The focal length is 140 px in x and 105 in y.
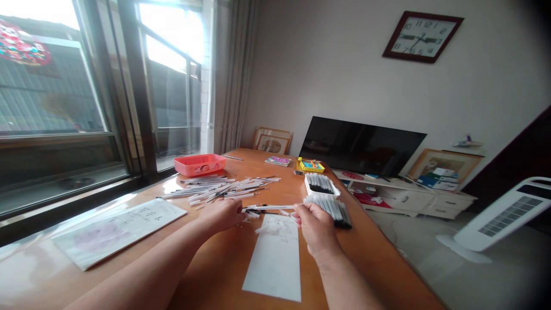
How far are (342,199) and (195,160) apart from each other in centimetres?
75.2

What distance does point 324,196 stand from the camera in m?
0.529

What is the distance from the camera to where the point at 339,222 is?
1.330ft

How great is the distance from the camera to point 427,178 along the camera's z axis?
6.697ft

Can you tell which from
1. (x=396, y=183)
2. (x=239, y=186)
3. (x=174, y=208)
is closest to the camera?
(x=174, y=208)

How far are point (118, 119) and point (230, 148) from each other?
0.784 m

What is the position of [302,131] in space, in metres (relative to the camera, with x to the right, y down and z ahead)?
(0.310, -0.440, 1.658)

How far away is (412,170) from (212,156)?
2.655 meters

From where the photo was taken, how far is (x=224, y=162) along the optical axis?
703 millimetres

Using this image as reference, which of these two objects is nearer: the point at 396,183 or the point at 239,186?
the point at 239,186

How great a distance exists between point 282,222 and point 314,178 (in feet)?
1.089

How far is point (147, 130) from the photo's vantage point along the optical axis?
782 millimetres

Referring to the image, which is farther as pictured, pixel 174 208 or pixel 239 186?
pixel 239 186

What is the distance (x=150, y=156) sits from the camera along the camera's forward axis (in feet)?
2.875

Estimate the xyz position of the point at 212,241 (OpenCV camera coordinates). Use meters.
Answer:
(-0.150, 0.253, 0.319)

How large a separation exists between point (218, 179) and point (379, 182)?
6.213ft

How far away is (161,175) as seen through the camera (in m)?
0.985

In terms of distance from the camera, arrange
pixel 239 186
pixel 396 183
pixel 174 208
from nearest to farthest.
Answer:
pixel 174 208
pixel 239 186
pixel 396 183

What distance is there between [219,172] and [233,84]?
0.956 m

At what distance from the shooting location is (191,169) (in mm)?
583

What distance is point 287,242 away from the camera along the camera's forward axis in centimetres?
34.1

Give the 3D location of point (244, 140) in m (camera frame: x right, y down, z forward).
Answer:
(-0.407, -0.306, 1.746)
